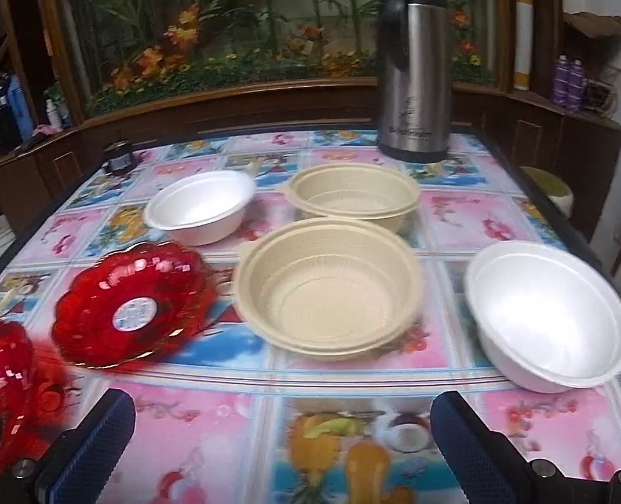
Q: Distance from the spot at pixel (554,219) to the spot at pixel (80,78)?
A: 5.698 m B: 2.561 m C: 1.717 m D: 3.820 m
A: C
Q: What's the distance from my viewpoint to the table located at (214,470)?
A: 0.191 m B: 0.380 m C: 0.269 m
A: A
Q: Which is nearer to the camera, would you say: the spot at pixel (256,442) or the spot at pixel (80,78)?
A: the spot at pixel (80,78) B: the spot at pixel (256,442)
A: B
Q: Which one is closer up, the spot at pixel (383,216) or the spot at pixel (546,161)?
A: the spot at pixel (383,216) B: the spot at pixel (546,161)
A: A
